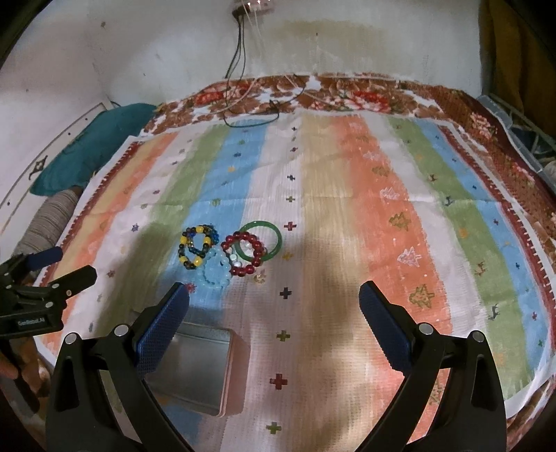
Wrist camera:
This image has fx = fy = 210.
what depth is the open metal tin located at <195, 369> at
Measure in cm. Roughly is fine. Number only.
21
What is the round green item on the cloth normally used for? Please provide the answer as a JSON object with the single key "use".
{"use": "worn around the wrist as jewellery"}
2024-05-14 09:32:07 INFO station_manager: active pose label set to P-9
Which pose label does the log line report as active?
The active pose label is P-9.
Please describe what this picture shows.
The picture shows several bracelets and an open container lying on a striped, patterned cloth, with black gripper parts visible at the edges of the frame.
